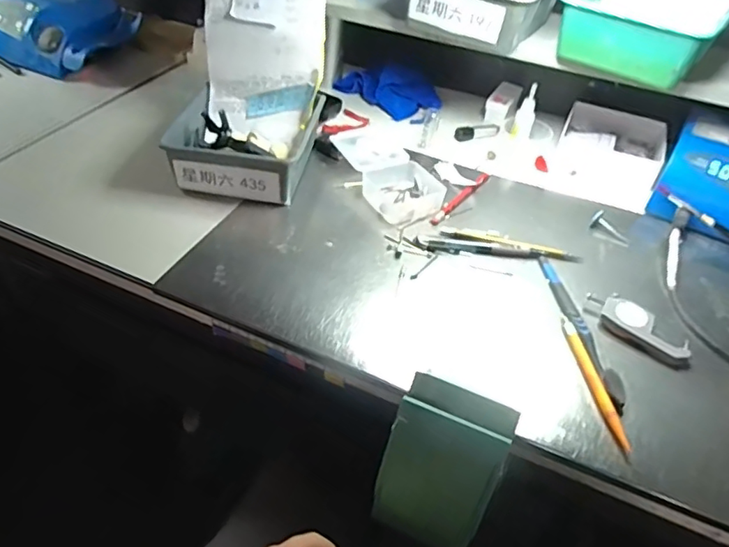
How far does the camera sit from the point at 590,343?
0.505 m

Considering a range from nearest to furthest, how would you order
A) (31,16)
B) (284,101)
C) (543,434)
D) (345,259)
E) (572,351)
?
(543,434), (572,351), (345,259), (284,101), (31,16)

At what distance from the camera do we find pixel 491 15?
63.6cm

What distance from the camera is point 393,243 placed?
0.598 metres

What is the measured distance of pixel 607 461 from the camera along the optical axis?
1.415 ft

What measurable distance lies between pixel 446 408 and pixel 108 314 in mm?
840

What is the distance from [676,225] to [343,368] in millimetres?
412

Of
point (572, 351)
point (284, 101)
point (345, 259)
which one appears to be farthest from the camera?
point (284, 101)

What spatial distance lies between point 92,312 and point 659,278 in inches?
35.88

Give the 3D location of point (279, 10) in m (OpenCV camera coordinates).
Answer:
(-0.101, -0.312, 0.662)

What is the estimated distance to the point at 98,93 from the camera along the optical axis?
0.805 m

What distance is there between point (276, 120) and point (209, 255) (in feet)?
0.712

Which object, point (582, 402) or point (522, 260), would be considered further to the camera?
point (522, 260)

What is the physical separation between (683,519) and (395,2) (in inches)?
26.52

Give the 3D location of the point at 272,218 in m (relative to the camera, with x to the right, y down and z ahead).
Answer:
(-0.104, -0.062, 0.626)

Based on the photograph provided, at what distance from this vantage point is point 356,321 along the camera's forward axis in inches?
20.19

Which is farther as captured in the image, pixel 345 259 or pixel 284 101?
pixel 284 101

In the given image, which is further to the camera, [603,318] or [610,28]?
[610,28]

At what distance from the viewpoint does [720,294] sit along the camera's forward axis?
23.01 inches

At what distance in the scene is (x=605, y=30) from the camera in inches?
24.01

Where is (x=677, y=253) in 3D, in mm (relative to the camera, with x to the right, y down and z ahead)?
(330, -21, 606)

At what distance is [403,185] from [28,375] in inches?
32.87

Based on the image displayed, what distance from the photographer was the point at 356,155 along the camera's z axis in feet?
2.220
